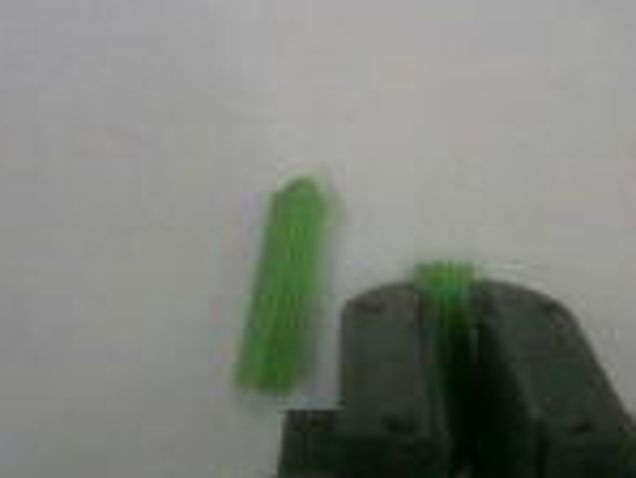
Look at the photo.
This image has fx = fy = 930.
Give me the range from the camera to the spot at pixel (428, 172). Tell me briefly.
Around 11.3 cm.
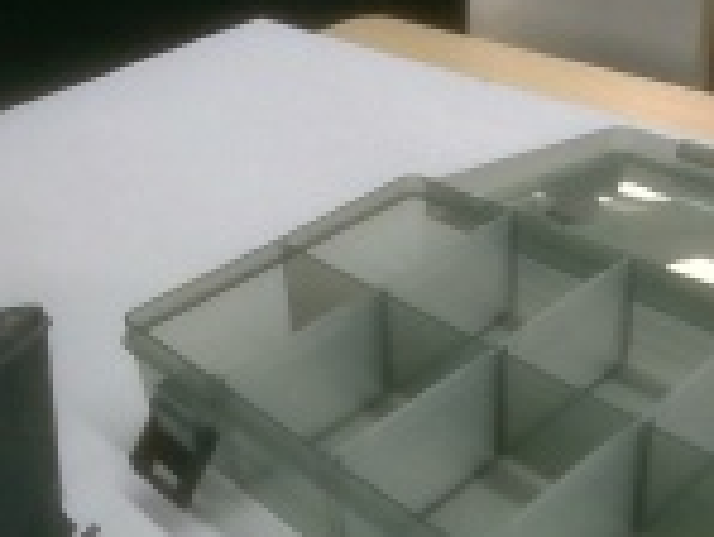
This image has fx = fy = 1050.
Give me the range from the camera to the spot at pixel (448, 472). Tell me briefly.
Around 29.4 cm.
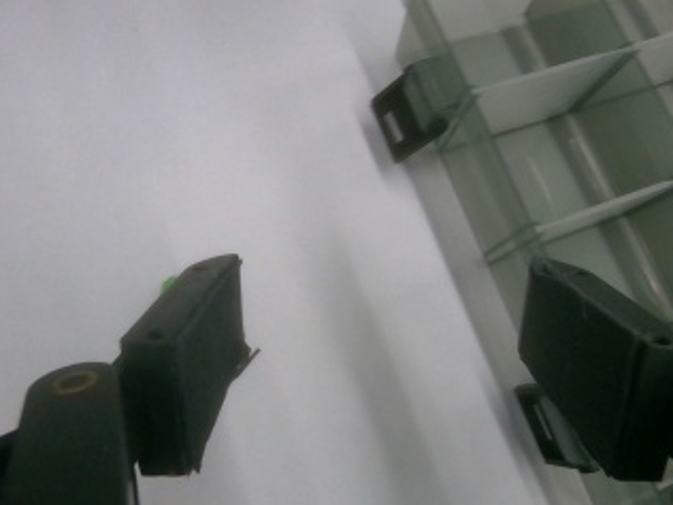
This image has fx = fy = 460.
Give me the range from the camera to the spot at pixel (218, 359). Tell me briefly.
Around 8.6 cm.
